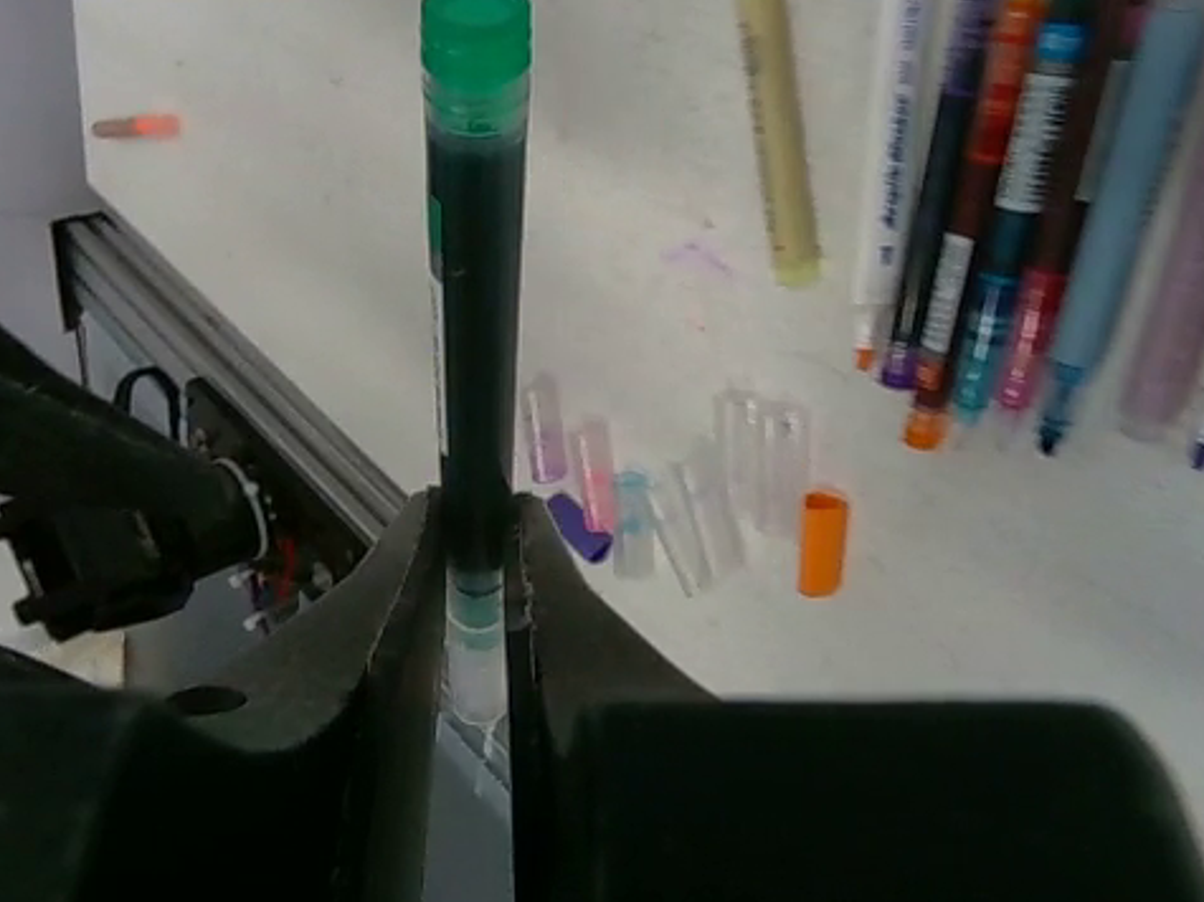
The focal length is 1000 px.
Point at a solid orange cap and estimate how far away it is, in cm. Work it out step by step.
Pixel: (822, 551)
Opposite edges: (819, 597), (828, 486)
Size in pixels = sqrt((828 - 819)^2 + (597 - 486)^2) = 111 px
Physical size ≈ 3.4 cm
Depth = focal length * physical size / size in pixels = 1000 * 3.4 / 111 = 30.6 cm
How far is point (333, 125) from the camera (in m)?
0.446
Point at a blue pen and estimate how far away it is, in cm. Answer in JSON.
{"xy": [1167, 69], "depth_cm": 19.5}
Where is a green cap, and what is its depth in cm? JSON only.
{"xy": [475, 19], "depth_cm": 8.6}
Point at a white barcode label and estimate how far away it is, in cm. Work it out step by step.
Pixel: (959, 249)
Opposite edges: (933, 354), (960, 238)
Size in pixels = sqrt((960 - 933)^2 + (354 - 238)^2) = 119 px
Physical size ≈ 3.0 cm
Depth = focal length * physical size / size in pixels = 1000 * 3.0 / 119 = 25.2 cm
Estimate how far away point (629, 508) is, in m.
0.364
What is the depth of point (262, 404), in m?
0.590
